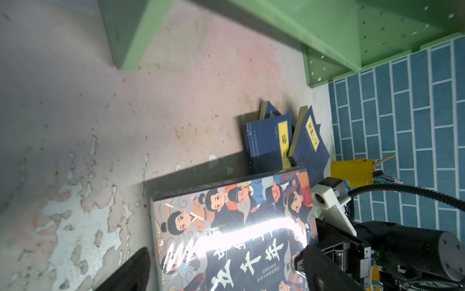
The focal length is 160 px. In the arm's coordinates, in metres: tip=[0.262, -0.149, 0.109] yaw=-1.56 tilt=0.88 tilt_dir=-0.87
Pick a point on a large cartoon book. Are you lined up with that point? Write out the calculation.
Large cartoon book: at (231, 229)
Where the gripper would land if lowered vertically: (162, 219)
Offset right in the picture ≈ 0.078 m
Offset up in the picture ≈ -0.024 m
Picture right, in the arm's axes = (cos(yaw), sin(yaw)) = (cos(-1.56), sin(-1.56)) = (0.011, -1.000)
Picture up, in the arm's axes = (-sin(yaw), cos(yaw)) = (1.000, 0.011)
Move = offset right × picture right + offset up × picture up = 0.078 × (0.011, -1.000) + (-0.024) × (1.000, 0.011) = (-0.023, -0.078) m
Goal = tip + move = (0.262, -0.149) + (-0.023, -0.078) = (0.239, -0.227) m
Length of the move = √((-0.023)² + (-0.078)²) = 0.081 m
Lined up (within 0.02 m)? 0.081 ≥ 0.02, so no
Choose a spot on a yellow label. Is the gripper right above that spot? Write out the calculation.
Yellow label: at (310, 128)
Where the gripper would land if lowered vertically: (162, 219)
Offset right in the picture ≈ 0.340 m
Offset up in the picture ≈ 0.130 m
Picture right, in the arm's axes = (cos(yaw), sin(yaw)) = (cos(-1.56), sin(-1.56)) = (0.011, -1.000)
Picture up, in the arm's axes = (-sin(yaw), cos(yaw)) = (1.000, 0.011)
Move = offset right × picture right + offset up × picture up = 0.340 × (0.011, -1.000) + 0.130 × (1.000, 0.011) = (0.134, -0.339) m
Goal = tip + move = (0.262, -0.149) + (0.134, -0.339) = (0.396, -0.488) m
Length of the move = √(0.134² + (-0.339)²) = 0.365 m
Lined up (within 0.02 m)? 0.365 ≥ 0.02, so no
